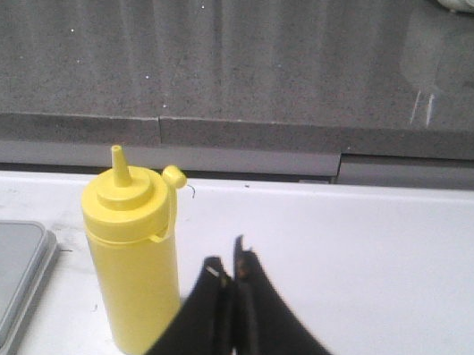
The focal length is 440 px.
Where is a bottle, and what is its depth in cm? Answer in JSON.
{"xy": [130, 201], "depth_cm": 28.5}
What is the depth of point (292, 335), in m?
0.08
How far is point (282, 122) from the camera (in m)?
0.51
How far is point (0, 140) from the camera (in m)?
0.55
